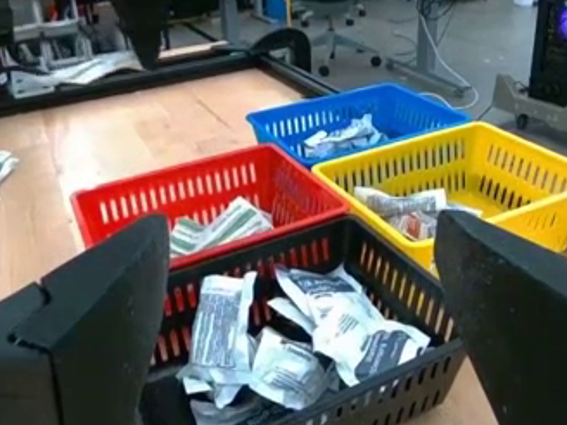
lateral correction for the blue basket located at (407,116)	right
lateral correction for the yellow tray located at (529,187)	right
lateral correction for the black basket located at (356,412)	right
the blue basket located at (407,116) z-depth	50.4 centimetres
